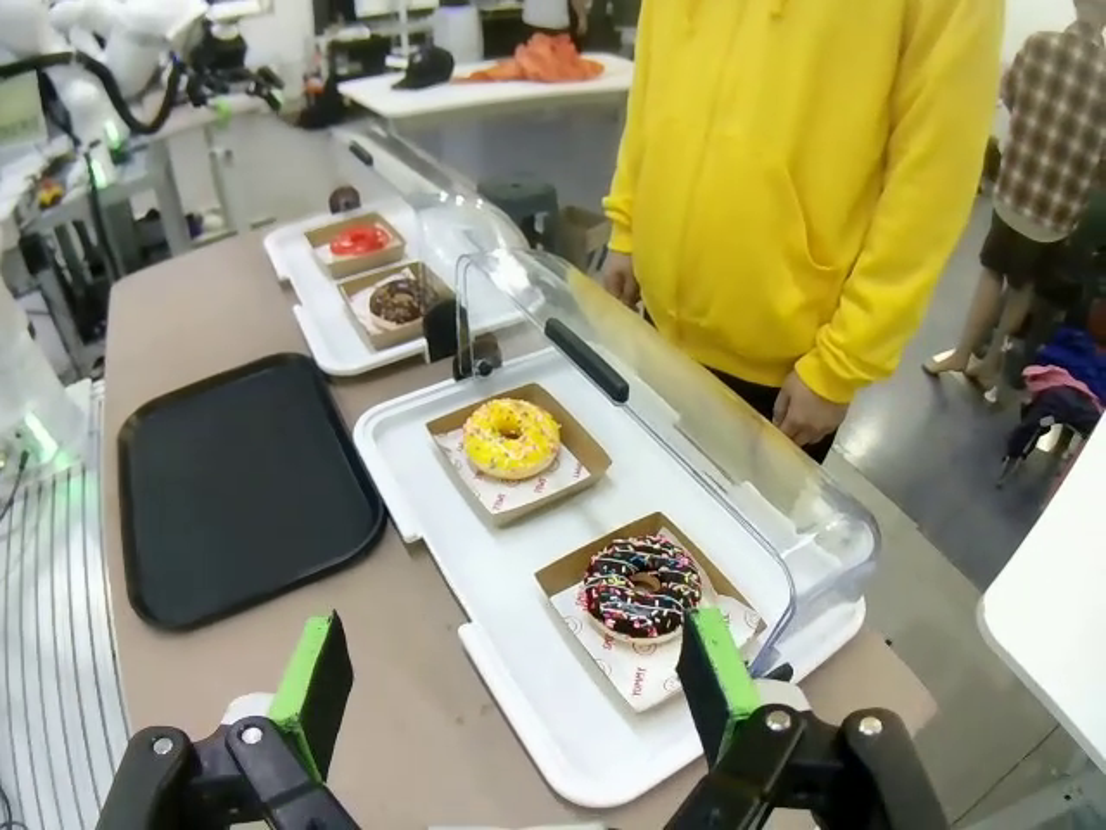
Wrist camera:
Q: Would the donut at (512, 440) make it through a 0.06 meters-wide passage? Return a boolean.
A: False
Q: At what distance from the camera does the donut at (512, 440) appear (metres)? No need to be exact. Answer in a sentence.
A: It's roughly 0.61 meters from the lens.
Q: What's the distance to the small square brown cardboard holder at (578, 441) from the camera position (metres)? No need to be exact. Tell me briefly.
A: Close to 0.61 meters.
